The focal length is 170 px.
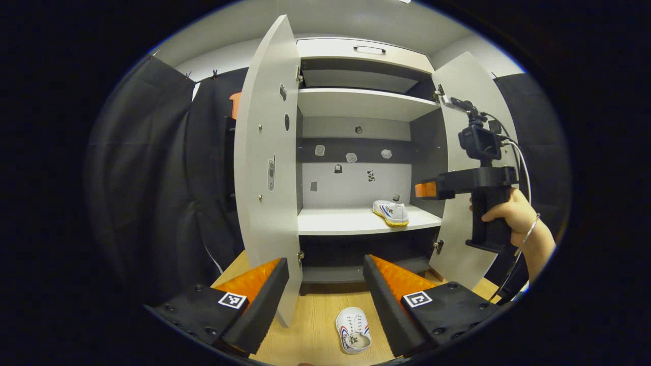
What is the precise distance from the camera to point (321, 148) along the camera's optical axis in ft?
2.081

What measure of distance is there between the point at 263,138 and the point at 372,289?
22.5cm

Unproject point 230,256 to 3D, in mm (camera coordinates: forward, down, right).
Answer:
(750, 476, -553)

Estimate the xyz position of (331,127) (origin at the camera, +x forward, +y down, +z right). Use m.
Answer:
(0.624, -0.267, 0.030)

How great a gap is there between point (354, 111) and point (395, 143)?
243mm

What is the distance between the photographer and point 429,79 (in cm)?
39.4

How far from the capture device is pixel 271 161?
0.761 feet

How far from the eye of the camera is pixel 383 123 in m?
0.631

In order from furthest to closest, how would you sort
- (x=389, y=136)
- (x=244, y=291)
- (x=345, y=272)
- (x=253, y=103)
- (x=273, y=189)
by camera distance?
(x=389, y=136)
(x=345, y=272)
(x=273, y=189)
(x=253, y=103)
(x=244, y=291)

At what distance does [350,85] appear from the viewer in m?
0.581

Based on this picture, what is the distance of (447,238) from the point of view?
395 millimetres

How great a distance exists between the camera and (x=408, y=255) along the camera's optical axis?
0.528 metres

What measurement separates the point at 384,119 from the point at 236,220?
2.986 feet

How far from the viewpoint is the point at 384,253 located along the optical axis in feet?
1.820

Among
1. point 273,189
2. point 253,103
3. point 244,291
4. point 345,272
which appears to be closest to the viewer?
point 244,291

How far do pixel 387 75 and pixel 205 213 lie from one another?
1.133m

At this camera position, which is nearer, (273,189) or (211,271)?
(273,189)

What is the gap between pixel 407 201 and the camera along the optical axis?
68.0 cm

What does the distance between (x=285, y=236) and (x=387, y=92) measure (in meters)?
0.788

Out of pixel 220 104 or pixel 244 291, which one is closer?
pixel 244 291

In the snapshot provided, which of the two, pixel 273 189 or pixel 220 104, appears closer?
pixel 273 189

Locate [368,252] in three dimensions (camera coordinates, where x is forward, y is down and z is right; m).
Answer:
(0.572, 0.301, 0.174)

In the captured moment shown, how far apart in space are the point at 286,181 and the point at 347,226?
0.810 feet
